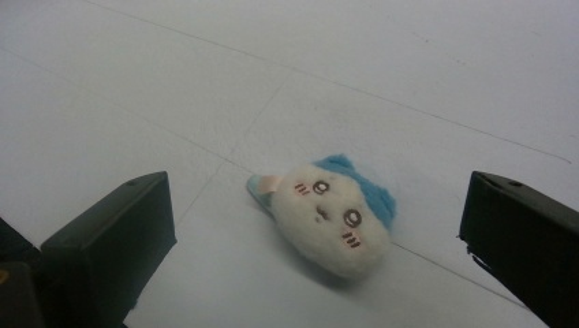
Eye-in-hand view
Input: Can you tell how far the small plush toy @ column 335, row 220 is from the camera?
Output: About 0.139 meters.
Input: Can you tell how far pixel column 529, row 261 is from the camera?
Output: About 0.071 meters.
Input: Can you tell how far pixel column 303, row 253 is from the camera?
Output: About 0.147 meters.
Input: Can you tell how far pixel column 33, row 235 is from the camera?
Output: About 0.193 meters.
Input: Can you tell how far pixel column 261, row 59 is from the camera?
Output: About 0.247 meters.
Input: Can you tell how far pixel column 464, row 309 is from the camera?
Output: About 0.146 meters.
